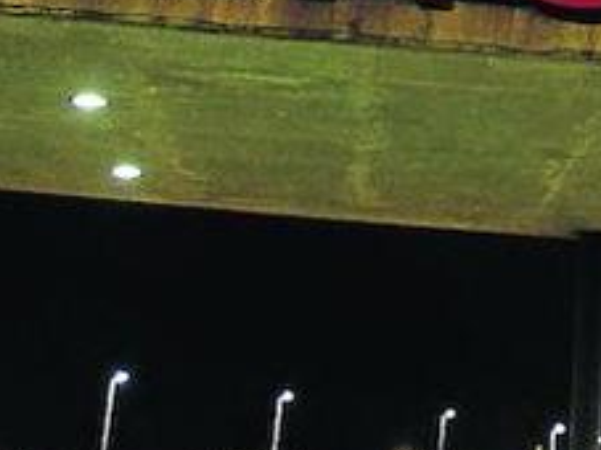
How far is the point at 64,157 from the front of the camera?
18.7 metres

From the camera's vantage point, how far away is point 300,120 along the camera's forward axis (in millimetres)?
15942

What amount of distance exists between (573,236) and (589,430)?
3.23 metres

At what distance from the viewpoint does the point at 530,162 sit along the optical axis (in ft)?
57.3

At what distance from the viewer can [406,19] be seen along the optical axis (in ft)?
42.2

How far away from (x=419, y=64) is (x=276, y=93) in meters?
2.02

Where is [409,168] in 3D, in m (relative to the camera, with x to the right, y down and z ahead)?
(1.47, -0.78, 18.20)

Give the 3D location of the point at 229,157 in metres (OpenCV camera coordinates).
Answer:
(-0.98, -0.93, 18.22)

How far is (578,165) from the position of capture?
57.6 feet

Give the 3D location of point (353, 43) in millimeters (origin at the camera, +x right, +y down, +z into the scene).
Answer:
(513, -1764, 12907)

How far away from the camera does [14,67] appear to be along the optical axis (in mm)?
14380

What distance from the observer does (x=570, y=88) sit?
1405 centimetres

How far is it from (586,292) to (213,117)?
913 centimetres

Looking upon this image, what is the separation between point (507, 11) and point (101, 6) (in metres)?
3.91

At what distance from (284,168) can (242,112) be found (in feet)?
9.92

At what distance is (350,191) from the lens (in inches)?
796

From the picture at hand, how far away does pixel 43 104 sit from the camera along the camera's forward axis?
52.1 feet

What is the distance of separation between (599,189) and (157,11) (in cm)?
860
